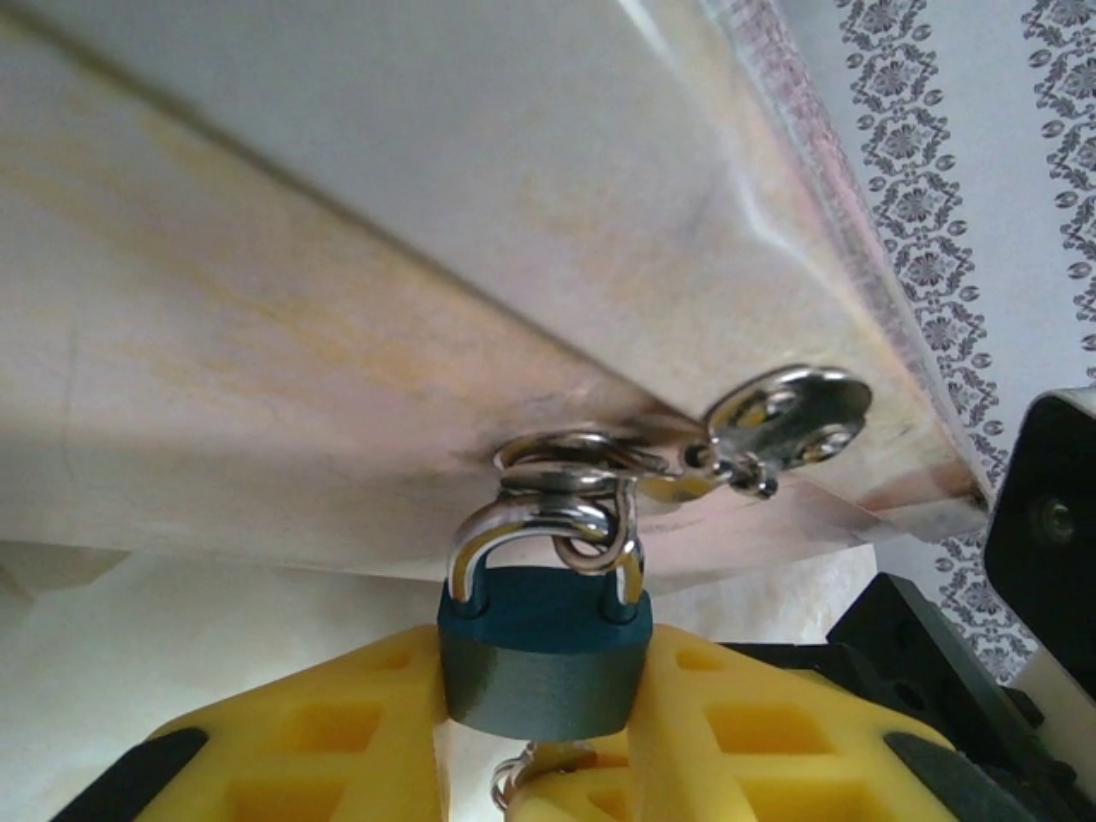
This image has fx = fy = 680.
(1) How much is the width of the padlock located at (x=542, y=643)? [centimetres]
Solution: 2.5
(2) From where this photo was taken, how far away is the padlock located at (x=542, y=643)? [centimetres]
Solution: 7.5
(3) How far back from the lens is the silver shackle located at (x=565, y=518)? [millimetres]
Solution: 67
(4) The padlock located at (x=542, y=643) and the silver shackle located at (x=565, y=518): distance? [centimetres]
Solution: 1.7
